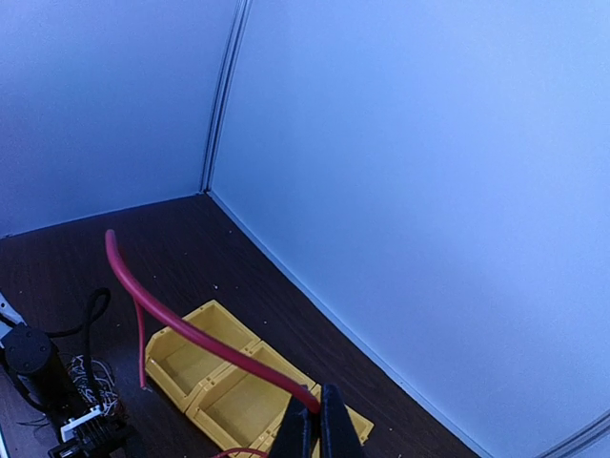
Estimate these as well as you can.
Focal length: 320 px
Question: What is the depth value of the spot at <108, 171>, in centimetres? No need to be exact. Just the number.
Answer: 75

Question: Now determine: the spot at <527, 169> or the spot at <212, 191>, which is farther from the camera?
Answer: spot at <212, 191>

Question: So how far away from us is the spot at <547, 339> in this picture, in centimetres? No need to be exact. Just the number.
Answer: 42

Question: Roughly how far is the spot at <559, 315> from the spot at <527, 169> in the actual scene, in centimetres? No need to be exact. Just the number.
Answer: 24

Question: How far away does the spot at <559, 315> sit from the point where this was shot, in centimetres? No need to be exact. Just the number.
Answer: 40

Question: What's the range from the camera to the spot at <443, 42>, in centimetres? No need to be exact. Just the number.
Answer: 45

